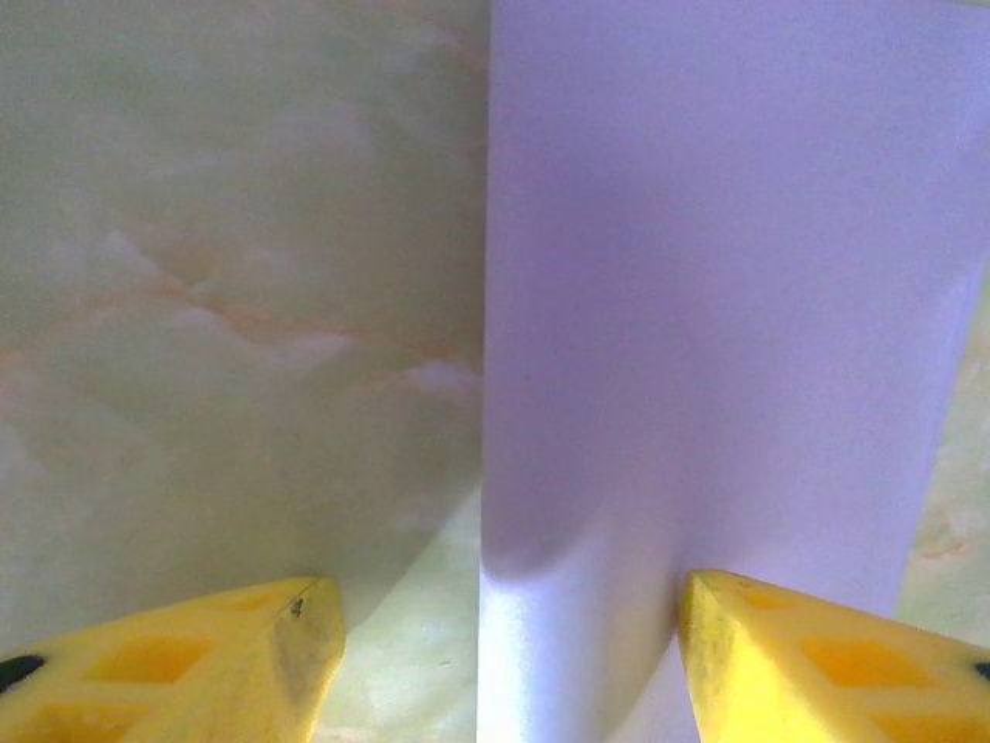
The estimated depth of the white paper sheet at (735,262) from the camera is 8.9 cm.
